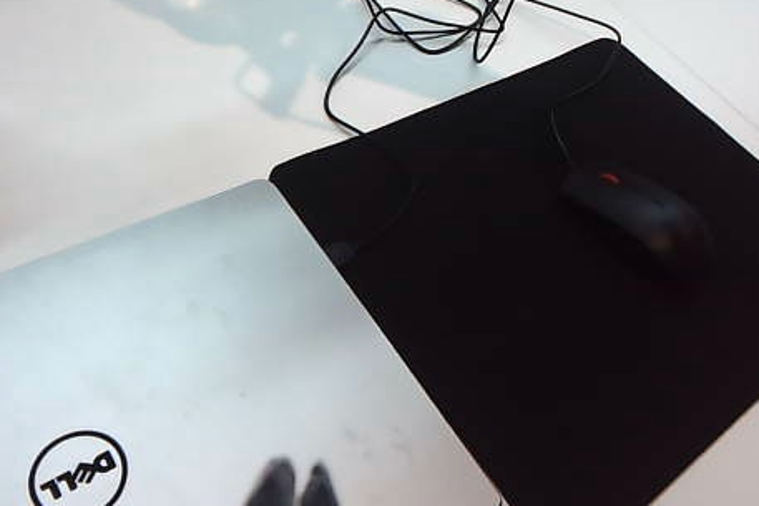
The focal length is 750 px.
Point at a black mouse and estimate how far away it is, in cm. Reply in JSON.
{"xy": [621, 196], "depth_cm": 50.8}
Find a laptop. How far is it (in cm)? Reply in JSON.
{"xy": [72, 418], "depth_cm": 34.8}
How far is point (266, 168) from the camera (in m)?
0.493
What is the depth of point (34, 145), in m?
0.465
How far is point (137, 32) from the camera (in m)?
0.549
